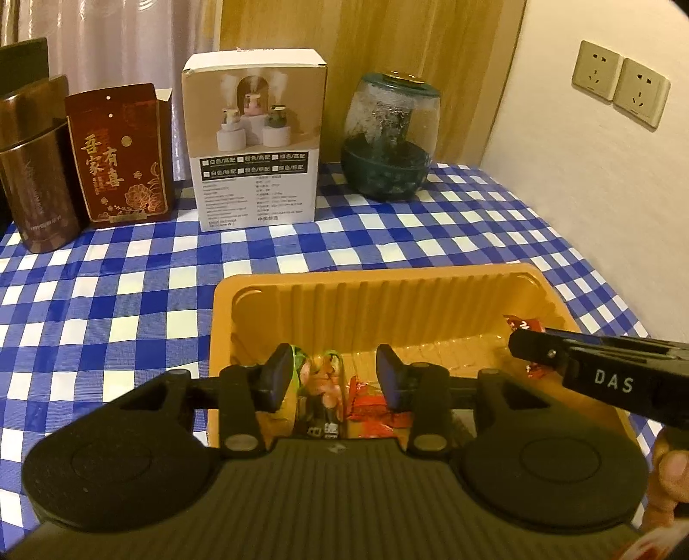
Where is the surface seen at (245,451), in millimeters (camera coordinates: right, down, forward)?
(-19, 37, 57)

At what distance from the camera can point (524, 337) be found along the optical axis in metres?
0.17

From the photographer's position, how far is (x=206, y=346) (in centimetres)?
23.6

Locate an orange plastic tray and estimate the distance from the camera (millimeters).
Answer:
(379, 297), 230 millimeters

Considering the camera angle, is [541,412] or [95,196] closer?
[541,412]

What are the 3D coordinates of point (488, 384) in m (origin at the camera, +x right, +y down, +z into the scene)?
(0.045, 0.033, 0.083)

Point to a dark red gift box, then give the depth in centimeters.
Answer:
(118, 155), 26.7 centimeters

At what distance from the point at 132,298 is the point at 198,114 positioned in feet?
0.59

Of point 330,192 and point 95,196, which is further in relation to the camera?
point 330,192

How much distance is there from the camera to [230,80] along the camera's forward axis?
0.24 meters

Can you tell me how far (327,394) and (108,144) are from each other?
1.046ft

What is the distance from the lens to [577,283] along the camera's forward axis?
362 millimetres

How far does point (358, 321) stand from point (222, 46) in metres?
0.36

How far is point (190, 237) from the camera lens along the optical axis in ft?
1.08

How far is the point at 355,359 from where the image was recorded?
24.7 centimetres

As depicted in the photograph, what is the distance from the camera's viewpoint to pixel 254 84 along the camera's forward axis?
0.805 feet

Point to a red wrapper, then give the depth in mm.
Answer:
(370, 407), 199 mm

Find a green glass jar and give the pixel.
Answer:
[389, 138]

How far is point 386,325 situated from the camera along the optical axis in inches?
9.64

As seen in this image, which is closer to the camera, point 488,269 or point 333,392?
point 333,392

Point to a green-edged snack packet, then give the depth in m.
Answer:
(321,396), 0.195 m

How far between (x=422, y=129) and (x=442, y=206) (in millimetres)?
127

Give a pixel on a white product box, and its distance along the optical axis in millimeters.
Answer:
(254,146), 289 millimeters
